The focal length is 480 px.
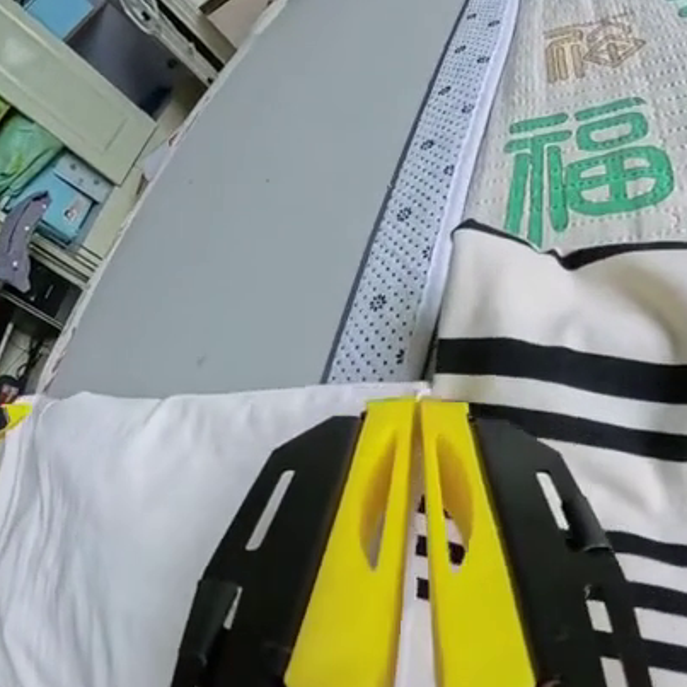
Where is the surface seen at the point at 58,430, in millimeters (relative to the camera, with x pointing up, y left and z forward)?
(-69, 258, 391)

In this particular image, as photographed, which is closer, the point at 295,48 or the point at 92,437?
the point at 92,437

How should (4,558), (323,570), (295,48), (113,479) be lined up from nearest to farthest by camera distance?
(323,570) < (113,479) < (4,558) < (295,48)

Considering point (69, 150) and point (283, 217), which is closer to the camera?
point (283, 217)

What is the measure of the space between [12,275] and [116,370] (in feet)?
5.04

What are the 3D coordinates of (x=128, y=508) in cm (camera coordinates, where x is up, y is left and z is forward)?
(-9.8, 13.7, 27.5)

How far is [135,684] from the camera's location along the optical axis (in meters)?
0.22

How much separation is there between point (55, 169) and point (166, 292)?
234.2cm

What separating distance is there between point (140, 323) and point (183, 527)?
26.0 centimetres

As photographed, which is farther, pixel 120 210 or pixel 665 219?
pixel 120 210

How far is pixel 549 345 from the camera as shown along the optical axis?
0.554 ft

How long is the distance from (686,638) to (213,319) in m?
0.35

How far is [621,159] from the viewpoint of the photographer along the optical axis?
0.23 metres

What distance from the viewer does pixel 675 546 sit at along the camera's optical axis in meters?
0.12

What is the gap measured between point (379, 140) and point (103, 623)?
1.303 ft

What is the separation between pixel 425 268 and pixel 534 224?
0.220 ft

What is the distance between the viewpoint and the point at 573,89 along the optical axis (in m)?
0.29

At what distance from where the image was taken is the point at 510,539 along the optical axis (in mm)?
73

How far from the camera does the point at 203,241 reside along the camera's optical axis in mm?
461

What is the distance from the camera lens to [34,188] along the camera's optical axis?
2.12 meters

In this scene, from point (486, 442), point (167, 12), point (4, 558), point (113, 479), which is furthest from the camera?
point (167, 12)

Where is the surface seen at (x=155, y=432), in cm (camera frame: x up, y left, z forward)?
(-5.4, 12.3, 29.9)

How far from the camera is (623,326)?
162 mm
